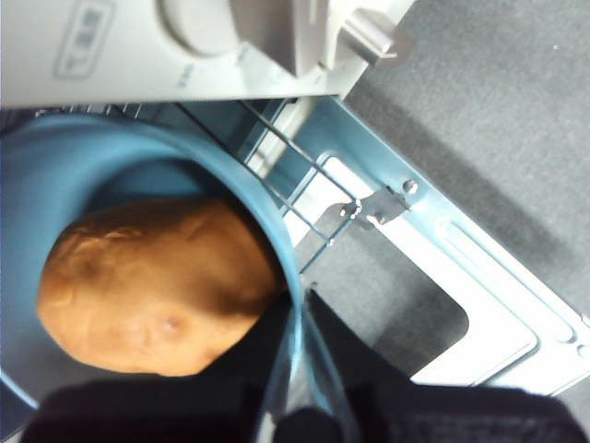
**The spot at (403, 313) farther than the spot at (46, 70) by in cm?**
~19.2cm

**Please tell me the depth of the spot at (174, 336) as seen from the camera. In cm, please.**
~11.4cm

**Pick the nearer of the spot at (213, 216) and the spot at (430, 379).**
the spot at (213, 216)

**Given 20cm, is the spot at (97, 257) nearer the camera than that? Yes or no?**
yes

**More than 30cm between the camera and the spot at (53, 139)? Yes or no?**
no

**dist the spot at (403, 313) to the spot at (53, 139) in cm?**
~20.6cm

